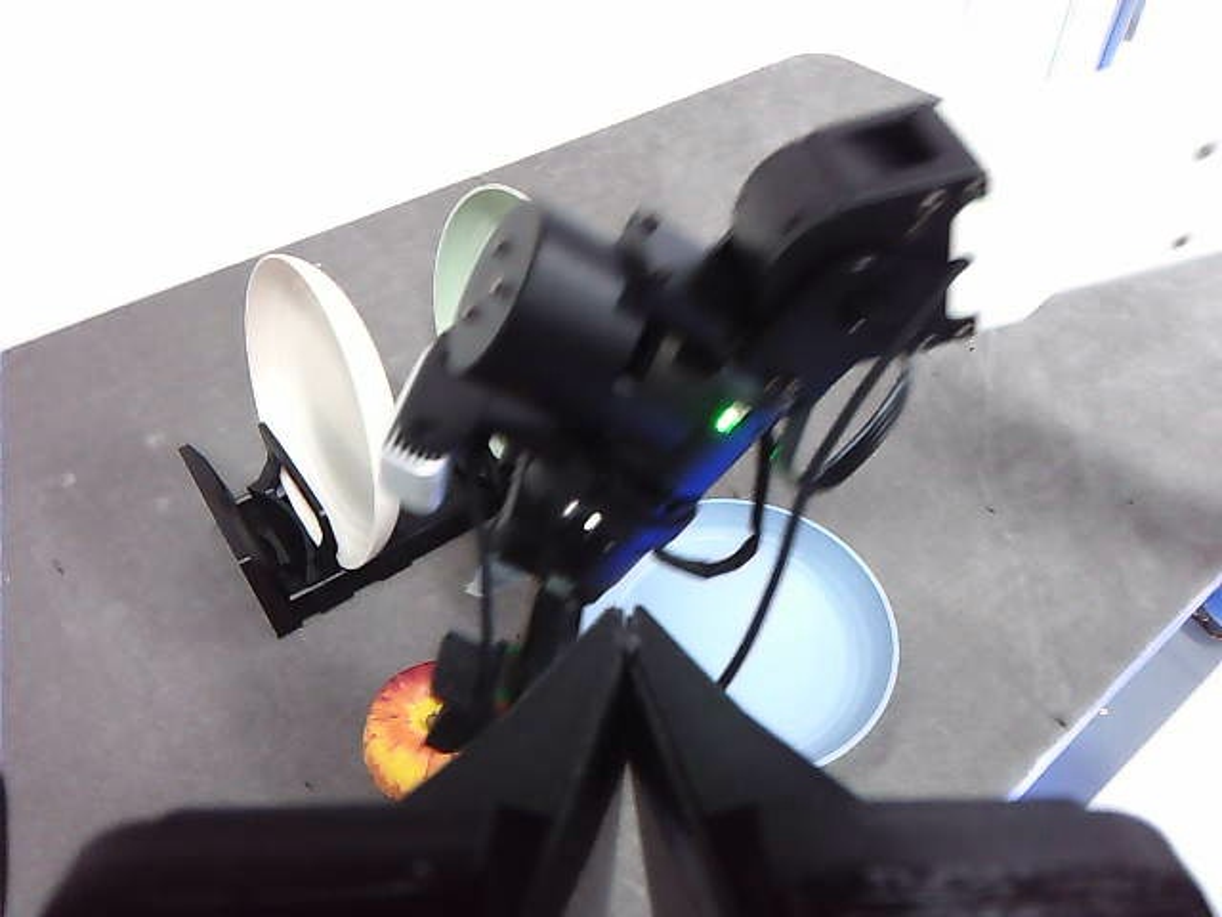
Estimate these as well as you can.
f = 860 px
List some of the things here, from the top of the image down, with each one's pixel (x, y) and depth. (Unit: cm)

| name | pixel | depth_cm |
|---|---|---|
| white plate | [319, 383] | 58.0 |
| light blue plate | [820, 673] | 53.0 |
| red apple | [398, 757] | 44.0 |

